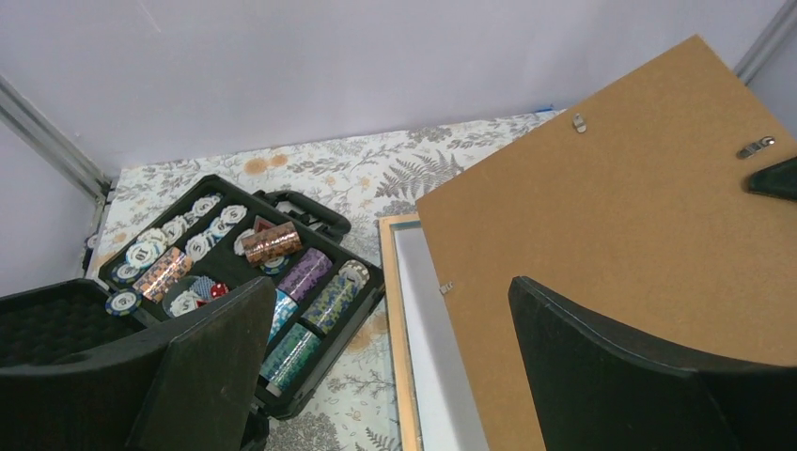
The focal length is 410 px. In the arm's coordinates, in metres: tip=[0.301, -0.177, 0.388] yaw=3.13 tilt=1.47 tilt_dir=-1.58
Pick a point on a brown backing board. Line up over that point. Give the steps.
Brown backing board: pixel (610, 211)
Spot straight below the gripper: (402, 427)
Offset right in the image ≈ 0.177 m
Offset up in the image ≈ 0.135 m
Image right, in the arm's axes = (cos(yaw), sin(yaw)) = (cos(3.13), sin(3.13)) = (-1.000, 0.012)
Image up, in the arm's axes = (-sin(yaw), cos(yaw)) = (-0.012, -1.000)
Move = offset right × image right + offset up × image up = 0.177 × (-1.000, 0.012) + 0.135 × (-0.012, -1.000) = (-0.179, -0.133) m
Goal = tip + move = (0.301, -0.177) + (-0.179, -0.133) = (0.122, -0.310) m
Distance to move = √((-0.179)² + (-0.133)²) = 0.223 m
Lined up before the move (within 0.02 m)? 0.223 ≥ 0.02, so no
